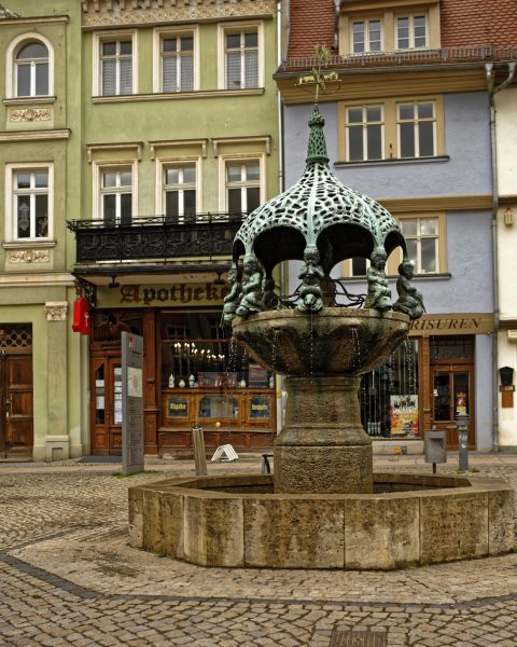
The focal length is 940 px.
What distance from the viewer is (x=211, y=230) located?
21016 millimetres

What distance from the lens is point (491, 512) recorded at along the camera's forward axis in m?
7.34

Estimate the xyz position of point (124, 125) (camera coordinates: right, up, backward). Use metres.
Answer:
(-3.21, 4.73, -22.39)

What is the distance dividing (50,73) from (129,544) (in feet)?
55.2

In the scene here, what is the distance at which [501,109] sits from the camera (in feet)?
69.5

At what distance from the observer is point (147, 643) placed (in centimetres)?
521

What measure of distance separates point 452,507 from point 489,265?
14611 millimetres

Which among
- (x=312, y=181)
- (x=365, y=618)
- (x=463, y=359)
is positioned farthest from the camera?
(x=463, y=359)

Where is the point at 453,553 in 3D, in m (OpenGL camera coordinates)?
(1.48, -1.75, -7.11)

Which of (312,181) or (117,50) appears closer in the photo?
(312,181)

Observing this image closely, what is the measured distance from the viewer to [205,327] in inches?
864

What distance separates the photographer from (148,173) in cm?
2222

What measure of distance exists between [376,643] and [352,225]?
3.93 meters

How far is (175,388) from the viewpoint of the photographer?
22031 mm

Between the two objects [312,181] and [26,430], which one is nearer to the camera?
[312,181]

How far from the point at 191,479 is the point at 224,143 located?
46.3ft

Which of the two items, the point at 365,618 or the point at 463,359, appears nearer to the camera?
the point at 365,618

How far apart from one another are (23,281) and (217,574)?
641 inches

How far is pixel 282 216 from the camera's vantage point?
8055 mm

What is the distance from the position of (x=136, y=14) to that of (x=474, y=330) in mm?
10943

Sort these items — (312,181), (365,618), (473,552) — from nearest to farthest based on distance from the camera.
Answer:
(365,618) < (473,552) < (312,181)

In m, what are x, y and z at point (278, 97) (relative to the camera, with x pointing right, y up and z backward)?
(0.47, 5.30, -22.00)

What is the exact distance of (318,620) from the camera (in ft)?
18.2
